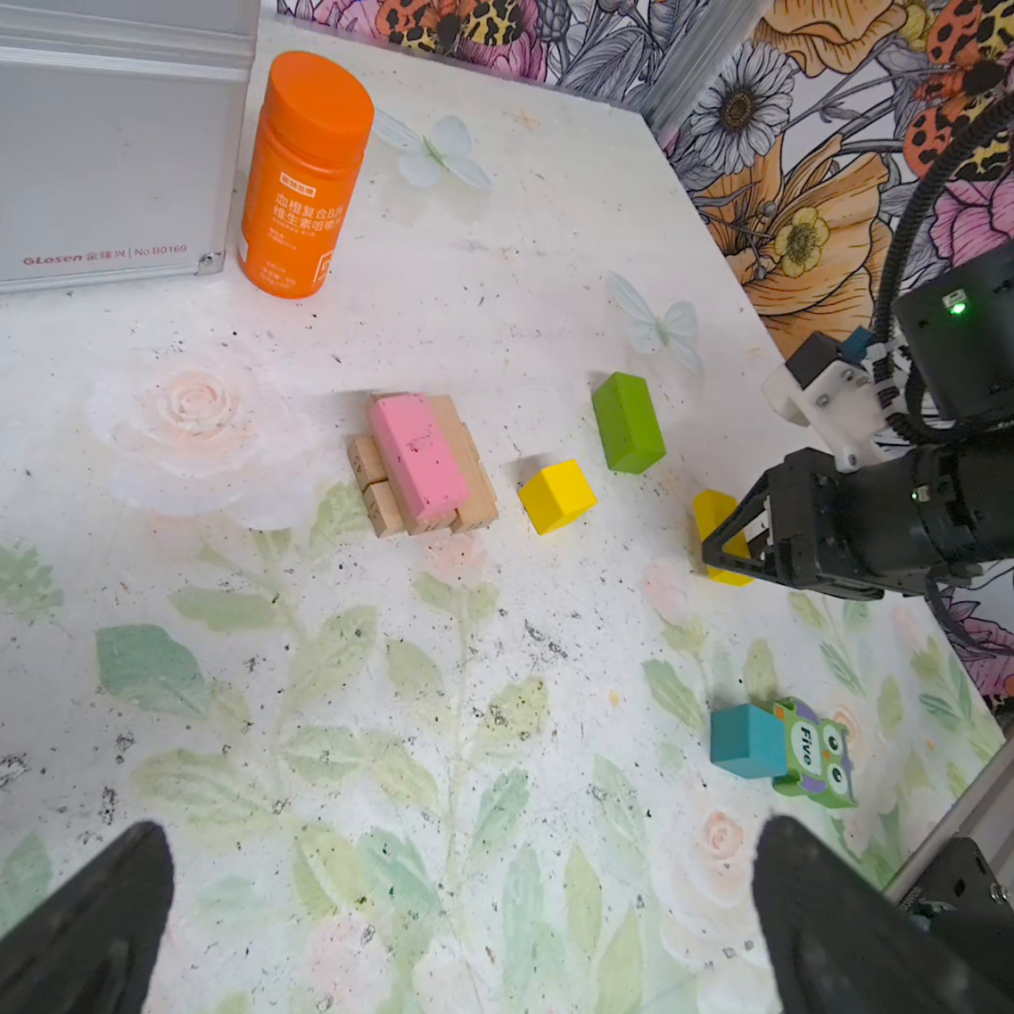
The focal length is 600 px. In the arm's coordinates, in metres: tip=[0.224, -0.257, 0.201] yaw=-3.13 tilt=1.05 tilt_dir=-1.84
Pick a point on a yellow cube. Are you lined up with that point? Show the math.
Yellow cube: pixel (556, 496)
Going straight down, the gripper lands at: (258, 880)
Gap right in the picture: about 0.137 m
Gap up in the picture: about 0.184 m
Picture right, in the arm's axes = (cos(yaw), sin(yaw)) = (cos(-3.13), sin(-3.13)) = (-1.000, -0.012)
Picture up, in the arm's axes = (-sin(yaw), cos(yaw)) = (0.012, -1.000)
Move = gap right * picture right + gap up * picture up = 0.137 * (-1.000, -0.012) + 0.184 * (0.012, -1.000) = (-0.135, -0.186) m
New position = tip + move = (0.224, -0.257) + (-0.135, -0.186) = (0.089, -0.443) m
Distance to move = sqrt((-0.135)^2 + (-0.186)^2) = 0.230 m
Lined up (within 0.02 m)? 0.230 >= 0.02, so no
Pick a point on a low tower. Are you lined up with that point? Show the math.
Low tower: pixel (423, 465)
Going straight down, the gripper lands at: (258, 880)
Gap right in the picture: about 0.046 m
Gap up in the picture: about 0.170 m
Picture right, in the arm's axes = (cos(yaw), sin(yaw)) = (cos(-3.13), sin(-3.13)) = (-1.000, -0.012)
Picture up, in the arm's axes = (-sin(yaw), cos(yaw)) = (0.012, -1.000)
Move = gap right * picture right + gap up * picture up = 0.046 * (-1.000, -0.012) + 0.170 * (0.012, -1.000) = (-0.044, -0.171) m
New position = tip + move = (0.224, -0.257) + (-0.044, -0.171) = (0.180, -0.428) m
Distance to move = sqrt((-0.044)^2 + (-0.171)^2) = 0.177 m
Lined up (within 0.02 m)? 0.177 >= 0.02, so no
